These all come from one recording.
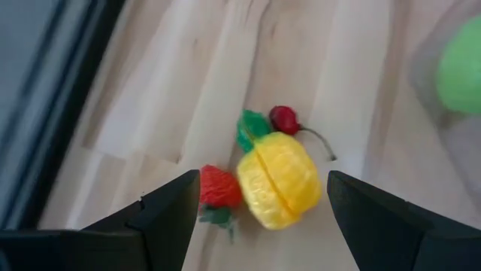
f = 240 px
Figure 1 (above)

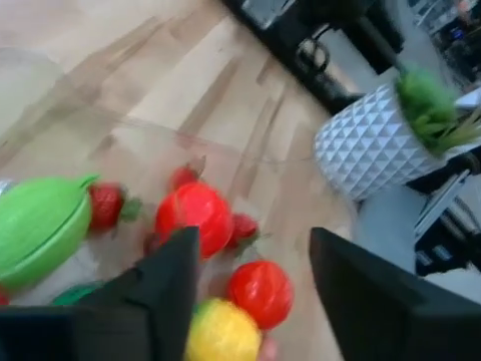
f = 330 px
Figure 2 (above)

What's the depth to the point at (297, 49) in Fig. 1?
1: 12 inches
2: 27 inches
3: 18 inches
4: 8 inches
4
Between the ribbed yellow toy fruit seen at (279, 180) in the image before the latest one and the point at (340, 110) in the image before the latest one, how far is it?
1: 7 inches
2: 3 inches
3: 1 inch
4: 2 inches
2
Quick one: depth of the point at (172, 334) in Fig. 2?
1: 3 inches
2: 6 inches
1
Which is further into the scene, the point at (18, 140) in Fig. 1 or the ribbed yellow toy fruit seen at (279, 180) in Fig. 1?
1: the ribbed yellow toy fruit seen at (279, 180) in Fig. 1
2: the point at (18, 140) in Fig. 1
2
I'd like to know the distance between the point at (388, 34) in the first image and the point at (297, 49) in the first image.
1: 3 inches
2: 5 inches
1
